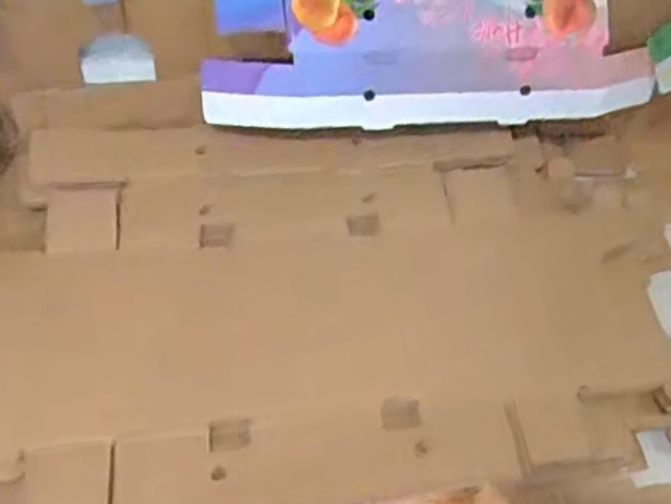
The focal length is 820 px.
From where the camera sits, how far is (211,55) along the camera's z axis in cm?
95.4

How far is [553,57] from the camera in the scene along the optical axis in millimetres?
1009

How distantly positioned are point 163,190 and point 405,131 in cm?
32.0

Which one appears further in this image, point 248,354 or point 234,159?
point 234,159

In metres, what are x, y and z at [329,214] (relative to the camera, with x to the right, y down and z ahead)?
(-0.007, -0.046, 1.007)

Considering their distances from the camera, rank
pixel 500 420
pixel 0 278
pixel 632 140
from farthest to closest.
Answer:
1. pixel 632 140
2. pixel 0 278
3. pixel 500 420

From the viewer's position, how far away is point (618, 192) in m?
1.00

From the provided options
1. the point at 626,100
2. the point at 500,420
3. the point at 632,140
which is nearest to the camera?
the point at 500,420

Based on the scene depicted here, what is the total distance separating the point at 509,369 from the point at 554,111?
354 mm

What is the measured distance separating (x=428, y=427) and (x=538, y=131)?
0.47 metres

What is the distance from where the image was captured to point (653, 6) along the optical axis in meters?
0.96

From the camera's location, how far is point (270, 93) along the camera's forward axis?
3.253 ft

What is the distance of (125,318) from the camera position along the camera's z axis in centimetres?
94.5

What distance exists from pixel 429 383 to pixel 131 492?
320 millimetres

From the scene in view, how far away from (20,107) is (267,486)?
0.55 metres

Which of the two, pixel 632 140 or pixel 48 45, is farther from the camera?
pixel 632 140

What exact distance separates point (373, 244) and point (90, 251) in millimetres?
334

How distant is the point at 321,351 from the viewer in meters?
0.91

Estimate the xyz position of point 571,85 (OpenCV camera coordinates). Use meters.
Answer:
(0.298, -0.210, 1.020)

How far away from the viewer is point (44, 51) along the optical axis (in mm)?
968

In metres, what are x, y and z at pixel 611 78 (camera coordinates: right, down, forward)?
(0.345, -0.218, 1.014)

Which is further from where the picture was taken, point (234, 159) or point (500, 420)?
point (234, 159)

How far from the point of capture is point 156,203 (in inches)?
39.30
